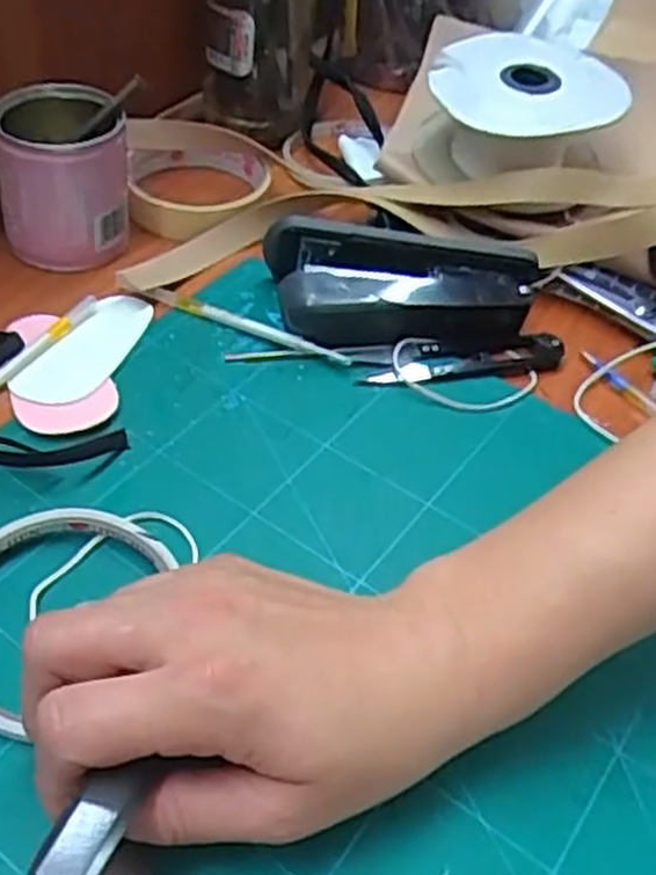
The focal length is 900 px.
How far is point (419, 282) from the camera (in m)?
0.42
